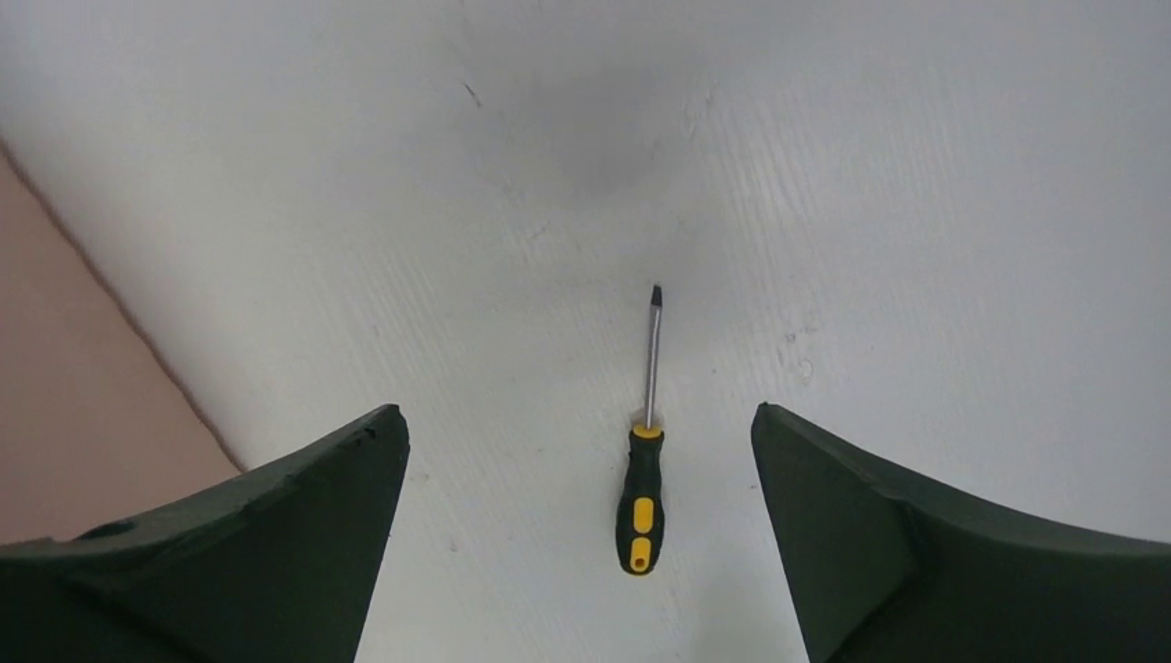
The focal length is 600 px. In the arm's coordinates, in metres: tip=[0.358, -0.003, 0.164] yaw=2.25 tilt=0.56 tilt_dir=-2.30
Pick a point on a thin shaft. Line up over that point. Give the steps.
Thin shaft: at (656, 297)
Spot straight below the gripper: (616, 274)
Error right in the picture ≈ 0.020 m
Error up in the picture ≈ -0.011 m
Picture right, in the arm's axes = (cos(yaw), sin(yaw)) = (cos(2.25), sin(2.25)) = (-0.628, 0.778)
Picture up, in the arm's axes = (-sin(yaw), cos(yaw)) = (-0.778, -0.628)
Move = error right × picture right + error up × picture up = 0.020 × (-0.628, 0.778) + (-0.011) × (-0.778, -0.628) = (-0.004, 0.022) m
Goal = tip + move = (0.358, -0.003) + (-0.004, 0.022) = (0.354, 0.019) m
Distance to move = √((-0.004)² + 0.022²) = 0.022 m
Lined up already (within 0.02 m)? 0.022 ≥ 0.02, so no
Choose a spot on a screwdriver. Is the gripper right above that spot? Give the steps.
Screwdriver: at (640, 504)
Spot straight below the gripper: (616, 274)
Error right in the picture ≈ 0.014 m
Error up in the picture ≈ -0.116 m
Picture right, in the arm's axes = (cos(yaw), sin(yaw)) = (cos(2.25), sin(2.25)) = (-0.628, 0.778)
Picture up, in the arm's axes = (-sin(yaw), cos(yaw)) = (-0.778, -0.628)
Move = error right × picture right + error up × picture up = 0.014 × (-0.628, 0.778) + (-0.116) × (-0.778, -0.628) = (0.081, 0.084) m
Goal = tip + move = (0.358, -0.003) + (0.081, 0.084) = (0.439, 0.081) m
Distance to move = √(0.081² + 0.084²) = 0.117 m
Lined up (within 0.02 m)? 0.117 ≥ 0.02, so no
